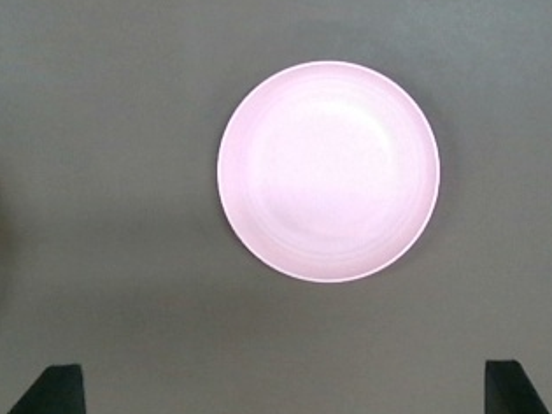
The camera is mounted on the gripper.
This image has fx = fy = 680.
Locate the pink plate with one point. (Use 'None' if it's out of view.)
(x=330, y=171)
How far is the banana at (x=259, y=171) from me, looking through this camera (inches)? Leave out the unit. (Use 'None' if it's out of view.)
None
